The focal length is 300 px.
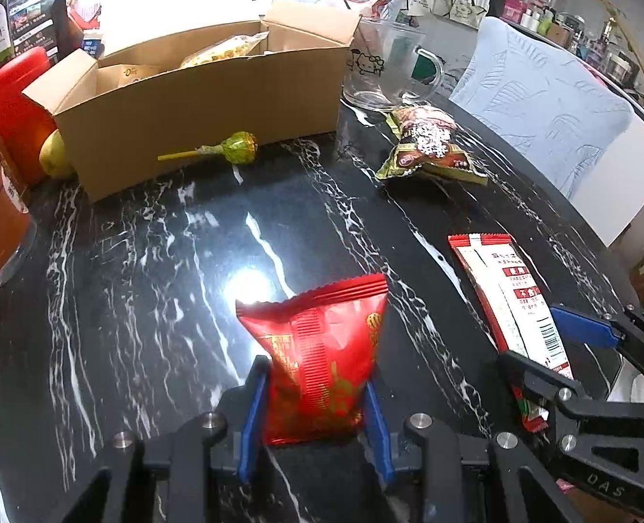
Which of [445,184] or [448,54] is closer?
[445,184]

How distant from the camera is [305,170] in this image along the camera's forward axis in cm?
22.4

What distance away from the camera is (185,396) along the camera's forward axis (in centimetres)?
11.7

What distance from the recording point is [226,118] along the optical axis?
20.1 centimetres

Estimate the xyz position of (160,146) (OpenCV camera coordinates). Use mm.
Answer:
(-121, -90, 188)

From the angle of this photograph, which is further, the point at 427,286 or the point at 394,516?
the point at 427,286

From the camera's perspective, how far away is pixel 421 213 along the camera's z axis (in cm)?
20.6

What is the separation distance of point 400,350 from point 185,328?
0.364 feet

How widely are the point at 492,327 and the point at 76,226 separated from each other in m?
0.305

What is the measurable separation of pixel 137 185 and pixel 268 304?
18.7 cm

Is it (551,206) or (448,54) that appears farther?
(448,54)

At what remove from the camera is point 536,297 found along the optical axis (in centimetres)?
16.1

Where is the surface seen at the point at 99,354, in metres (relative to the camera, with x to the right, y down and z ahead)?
(-0.121, 0.048, 0.121)

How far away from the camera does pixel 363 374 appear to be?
9.4 centimetres

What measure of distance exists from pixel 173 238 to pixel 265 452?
0.452ft

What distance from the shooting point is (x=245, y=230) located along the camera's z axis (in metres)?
0.181

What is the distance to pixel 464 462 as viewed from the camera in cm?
6.0

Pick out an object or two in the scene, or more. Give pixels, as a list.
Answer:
- pale blue quilted cover [550,106]
